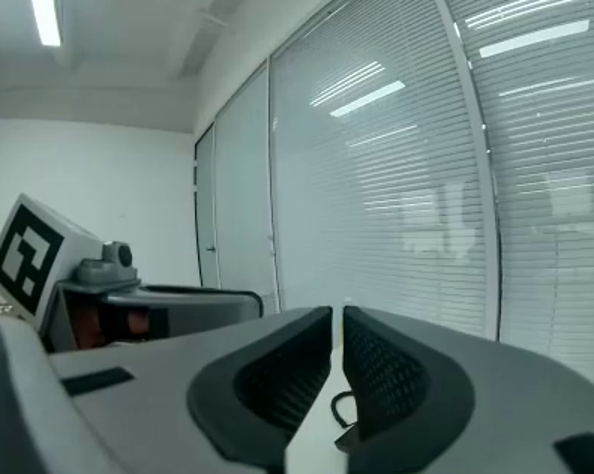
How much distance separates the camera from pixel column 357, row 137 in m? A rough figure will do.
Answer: roughly 0.8 meters
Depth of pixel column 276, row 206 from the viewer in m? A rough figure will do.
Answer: roughly 1.3 meters
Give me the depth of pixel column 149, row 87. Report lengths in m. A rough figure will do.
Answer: roughly 2.7 meters
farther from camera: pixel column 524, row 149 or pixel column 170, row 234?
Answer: pixel column 170, row 234
